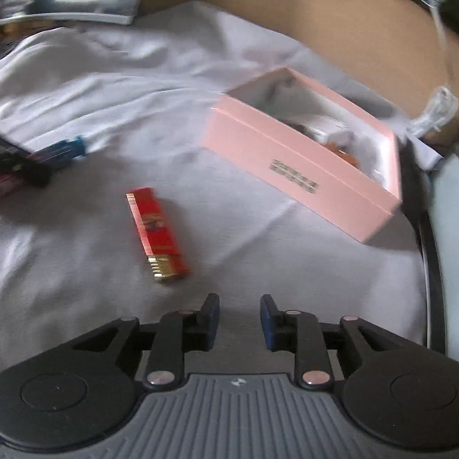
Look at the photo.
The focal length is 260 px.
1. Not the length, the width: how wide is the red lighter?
22 millimeters
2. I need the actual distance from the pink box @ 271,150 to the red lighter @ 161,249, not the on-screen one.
140 millimeters
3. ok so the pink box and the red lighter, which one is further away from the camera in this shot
the pink box
